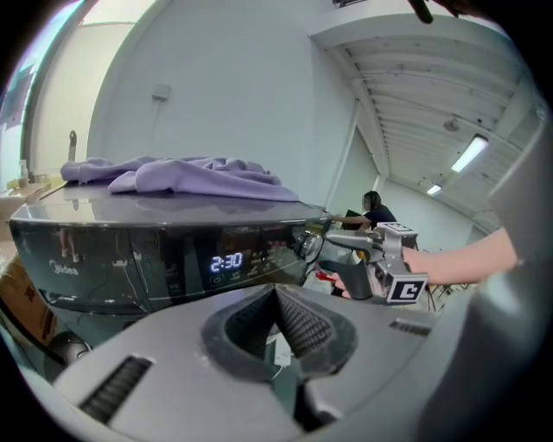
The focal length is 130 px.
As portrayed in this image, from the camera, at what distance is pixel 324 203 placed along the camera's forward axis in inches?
69.97

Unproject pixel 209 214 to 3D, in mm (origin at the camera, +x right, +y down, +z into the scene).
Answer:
(-75, -7, 141)

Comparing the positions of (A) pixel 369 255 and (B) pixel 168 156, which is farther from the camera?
(B) pixel 168 156

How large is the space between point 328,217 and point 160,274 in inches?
12.92

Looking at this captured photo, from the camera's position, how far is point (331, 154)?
55.40 inches

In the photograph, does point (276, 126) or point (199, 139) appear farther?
point (276, 126)

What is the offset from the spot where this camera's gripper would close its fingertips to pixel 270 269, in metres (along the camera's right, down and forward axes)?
(-0.015, 0.031, 0.101)

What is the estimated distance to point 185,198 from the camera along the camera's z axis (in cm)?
17.1

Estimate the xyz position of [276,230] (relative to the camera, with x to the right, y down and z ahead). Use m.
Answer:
(0.002, 0.014, 0.187)

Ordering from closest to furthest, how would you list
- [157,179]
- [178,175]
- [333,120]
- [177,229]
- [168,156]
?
1. [177,229]
2. [157,179]
3. [178,175]
4. [168,156]
5. [333,120]

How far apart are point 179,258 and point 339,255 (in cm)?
165.1

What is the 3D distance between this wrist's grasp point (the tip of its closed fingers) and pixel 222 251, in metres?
0.08

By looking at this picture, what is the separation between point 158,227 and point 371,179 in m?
4.66

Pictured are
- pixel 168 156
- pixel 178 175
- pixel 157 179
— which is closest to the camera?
pixel 157 179

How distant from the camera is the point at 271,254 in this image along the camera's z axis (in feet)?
0.65

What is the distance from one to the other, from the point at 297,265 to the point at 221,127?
851 millimetres

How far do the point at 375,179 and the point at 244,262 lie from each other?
5.07 meters

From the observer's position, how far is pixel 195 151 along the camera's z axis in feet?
2.10

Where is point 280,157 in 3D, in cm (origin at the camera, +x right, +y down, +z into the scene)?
(4.5, -51.9, 101.3)

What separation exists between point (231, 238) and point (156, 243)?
0.248 ft

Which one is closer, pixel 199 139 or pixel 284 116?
pixel 199 139

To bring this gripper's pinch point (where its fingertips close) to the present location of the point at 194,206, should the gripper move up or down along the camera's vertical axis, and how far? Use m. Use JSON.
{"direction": "up", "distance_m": 0.070}

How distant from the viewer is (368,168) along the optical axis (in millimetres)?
2826

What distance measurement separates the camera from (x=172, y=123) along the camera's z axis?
0.49 metres

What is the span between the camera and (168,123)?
18.79 inches

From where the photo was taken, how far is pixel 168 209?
122 mm

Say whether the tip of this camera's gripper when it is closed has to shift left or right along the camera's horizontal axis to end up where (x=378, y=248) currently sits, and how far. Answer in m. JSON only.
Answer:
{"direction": "right", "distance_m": 0.163}
